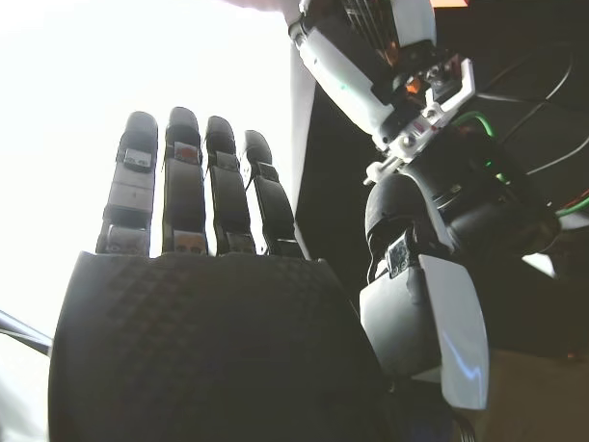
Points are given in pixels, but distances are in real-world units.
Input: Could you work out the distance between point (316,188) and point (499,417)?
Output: 185 centimeters.
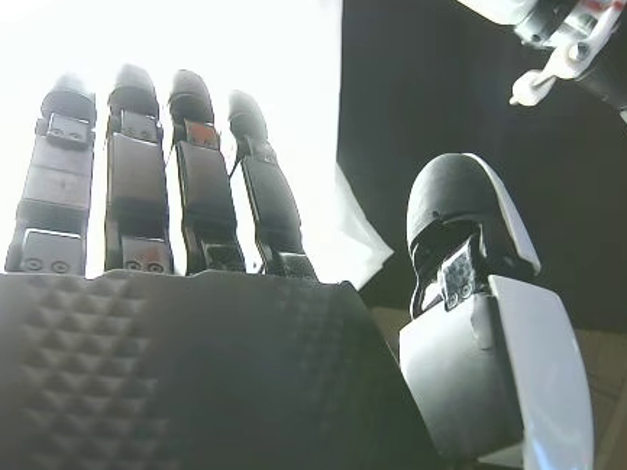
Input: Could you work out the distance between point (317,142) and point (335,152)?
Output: 4 centimeters.
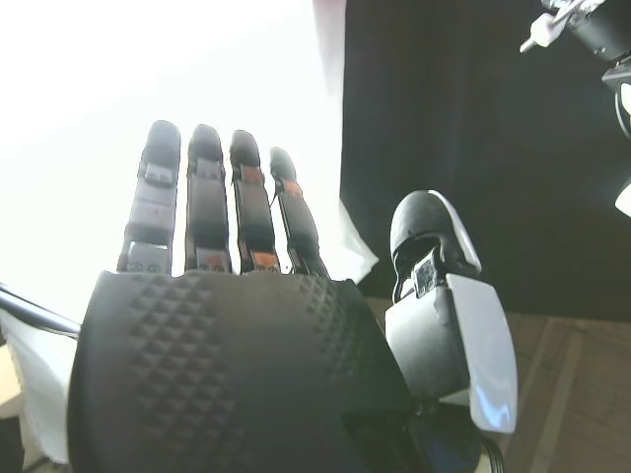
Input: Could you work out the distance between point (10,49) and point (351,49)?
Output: 53 centimeters.
